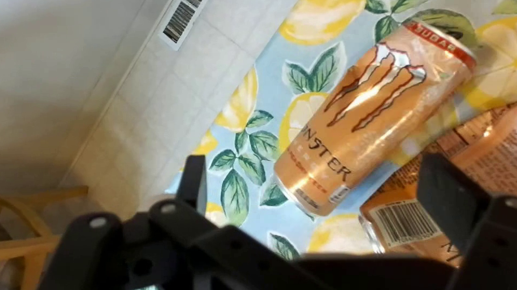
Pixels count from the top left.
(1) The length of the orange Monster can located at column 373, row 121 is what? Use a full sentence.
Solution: The span of the orange Monster can located at column 373, row 121 along its longest direction is 14.6 centimetres.
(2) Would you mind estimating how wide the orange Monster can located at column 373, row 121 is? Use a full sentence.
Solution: The real-world width of the orange Monster can located at column 373, row 121 is close to 5.6 centimetres.
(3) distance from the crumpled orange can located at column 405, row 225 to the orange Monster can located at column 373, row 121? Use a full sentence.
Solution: The crumpled orange can located at column 405, row 225 and the orange Monster can located at column 373, row 121 sit about 6.8 centimetres from each other.
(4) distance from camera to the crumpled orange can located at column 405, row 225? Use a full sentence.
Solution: Relative to the camera, the crumpled orange can located at column 405, row 225 sits at a depth of 24.8 centimetres.
